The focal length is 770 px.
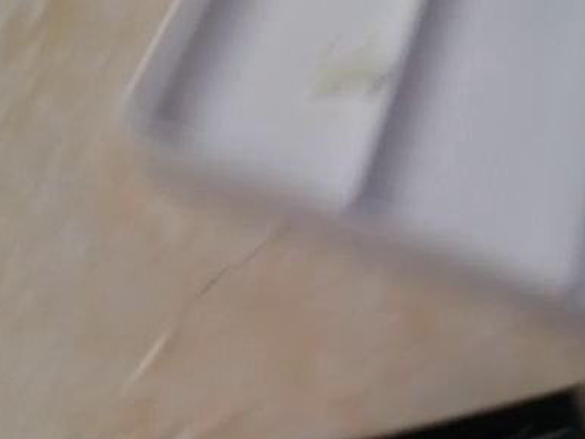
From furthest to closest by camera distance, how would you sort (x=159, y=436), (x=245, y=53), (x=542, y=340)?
(x=245, y=53)
(x=542, y=340)
(x=159, y=436)

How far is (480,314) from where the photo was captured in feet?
0.899

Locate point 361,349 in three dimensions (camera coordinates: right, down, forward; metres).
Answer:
(0.024, 0.045, 0.265)

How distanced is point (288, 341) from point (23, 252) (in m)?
0.098

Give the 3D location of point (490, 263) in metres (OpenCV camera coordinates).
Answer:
(0.073, 0.016, 0.279)

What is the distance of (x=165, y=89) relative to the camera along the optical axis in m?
0.288

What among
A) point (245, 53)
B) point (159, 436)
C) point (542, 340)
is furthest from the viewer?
point (245, 53)

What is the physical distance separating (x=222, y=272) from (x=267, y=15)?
10.6 centimetres

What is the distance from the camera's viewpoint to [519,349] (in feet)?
0.890

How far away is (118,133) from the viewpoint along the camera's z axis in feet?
0.927

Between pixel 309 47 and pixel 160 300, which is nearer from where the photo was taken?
pixel 160 300

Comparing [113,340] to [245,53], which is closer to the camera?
[113,340]

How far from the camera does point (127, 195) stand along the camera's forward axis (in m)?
0.275

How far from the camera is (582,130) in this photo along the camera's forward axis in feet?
0.993

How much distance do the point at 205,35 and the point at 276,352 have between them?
126 millimetres

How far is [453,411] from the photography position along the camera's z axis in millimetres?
261

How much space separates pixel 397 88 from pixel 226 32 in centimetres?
7.0

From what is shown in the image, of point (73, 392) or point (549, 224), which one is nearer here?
point (73, 392)

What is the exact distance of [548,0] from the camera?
1.061ft

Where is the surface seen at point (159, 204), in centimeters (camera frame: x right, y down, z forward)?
(-4.8, -0.5, 27.5)

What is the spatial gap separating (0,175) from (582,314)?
222 millimetres

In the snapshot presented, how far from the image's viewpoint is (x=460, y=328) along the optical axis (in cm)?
27.2

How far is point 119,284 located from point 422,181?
0.117 meters
